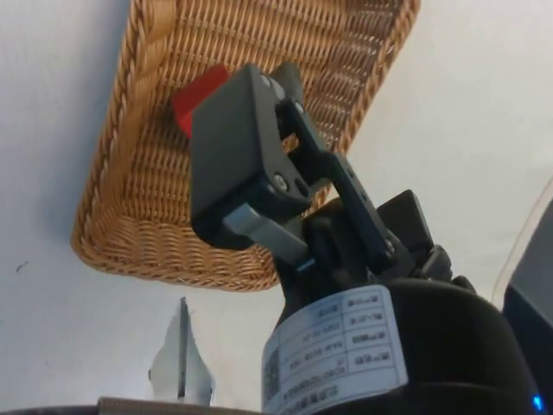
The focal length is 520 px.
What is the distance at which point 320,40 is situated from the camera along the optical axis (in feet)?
1.41

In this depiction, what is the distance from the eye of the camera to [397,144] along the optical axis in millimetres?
520

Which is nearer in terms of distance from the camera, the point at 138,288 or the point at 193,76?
the point at 193,76

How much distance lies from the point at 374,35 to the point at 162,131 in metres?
0.18

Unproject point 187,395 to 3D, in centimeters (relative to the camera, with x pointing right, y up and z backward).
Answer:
(-10.6, -20.8, -61.4)

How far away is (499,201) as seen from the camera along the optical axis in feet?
1.96

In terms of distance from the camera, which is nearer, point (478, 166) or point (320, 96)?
point (320, 96)

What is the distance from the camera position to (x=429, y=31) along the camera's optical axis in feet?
1.53

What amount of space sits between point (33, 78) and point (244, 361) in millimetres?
383

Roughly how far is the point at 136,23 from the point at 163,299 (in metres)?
0.29

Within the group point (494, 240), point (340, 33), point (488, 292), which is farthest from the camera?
point (488, 292)

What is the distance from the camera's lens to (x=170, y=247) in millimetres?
468

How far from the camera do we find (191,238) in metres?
0.48

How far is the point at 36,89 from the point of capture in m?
0.40

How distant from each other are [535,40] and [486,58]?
0.170 feet

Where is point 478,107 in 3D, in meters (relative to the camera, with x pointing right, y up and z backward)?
(0.197, 0.108, -0.523)

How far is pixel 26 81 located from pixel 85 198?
0.322 ft

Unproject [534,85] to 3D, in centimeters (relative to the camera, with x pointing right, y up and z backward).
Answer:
(25.5, 13.1, -52.8)

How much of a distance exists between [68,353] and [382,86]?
16.12 inches

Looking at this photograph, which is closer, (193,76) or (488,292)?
(193,76)

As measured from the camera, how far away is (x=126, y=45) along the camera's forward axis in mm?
349

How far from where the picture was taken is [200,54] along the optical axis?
0.41 meters

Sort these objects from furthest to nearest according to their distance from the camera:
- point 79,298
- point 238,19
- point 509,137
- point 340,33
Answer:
point 509,137 > point 79,298 > point 340,33 > point 238,19
